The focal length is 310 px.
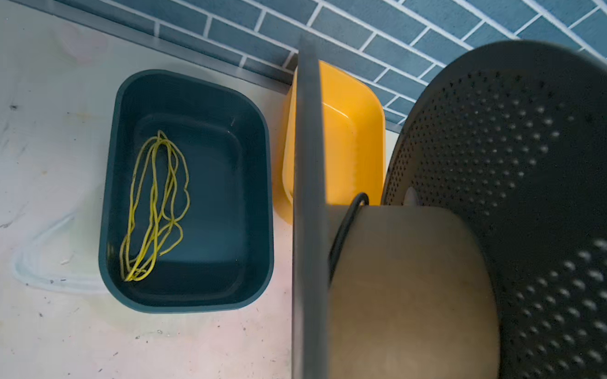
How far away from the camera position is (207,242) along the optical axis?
372 millimetres

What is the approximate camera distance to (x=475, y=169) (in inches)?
4.26

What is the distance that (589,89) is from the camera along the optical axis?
0.072 m

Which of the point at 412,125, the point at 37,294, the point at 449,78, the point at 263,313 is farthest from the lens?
the point at 263,313

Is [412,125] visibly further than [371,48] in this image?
No

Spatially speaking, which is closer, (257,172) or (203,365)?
(203,365)

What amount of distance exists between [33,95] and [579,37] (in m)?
0.733

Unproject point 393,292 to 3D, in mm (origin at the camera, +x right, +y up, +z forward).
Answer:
(27, -30, 92)

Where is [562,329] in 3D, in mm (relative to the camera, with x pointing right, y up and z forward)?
(63, -32, 72)

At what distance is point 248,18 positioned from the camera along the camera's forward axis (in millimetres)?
449

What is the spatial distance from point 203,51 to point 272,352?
1.381ft

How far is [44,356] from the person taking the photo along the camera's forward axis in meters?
0.269

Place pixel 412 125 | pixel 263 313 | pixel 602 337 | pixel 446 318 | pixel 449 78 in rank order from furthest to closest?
pixel 263 313
pixel 412 125
pixel 449 78
pixel 446 318
pixel 602 337

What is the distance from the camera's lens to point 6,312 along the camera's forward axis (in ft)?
0.881

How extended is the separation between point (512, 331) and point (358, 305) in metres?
0.044

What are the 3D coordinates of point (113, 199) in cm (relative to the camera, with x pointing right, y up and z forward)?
(-18.1, -1.0, 29.4)

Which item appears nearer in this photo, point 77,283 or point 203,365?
point 77,283

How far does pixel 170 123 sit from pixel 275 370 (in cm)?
31.7

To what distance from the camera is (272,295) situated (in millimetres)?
391

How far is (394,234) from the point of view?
10.3 centimetres

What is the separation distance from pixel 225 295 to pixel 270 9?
0.352 metres

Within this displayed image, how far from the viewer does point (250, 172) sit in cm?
41.1

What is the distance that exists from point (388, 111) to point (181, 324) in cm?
51.7
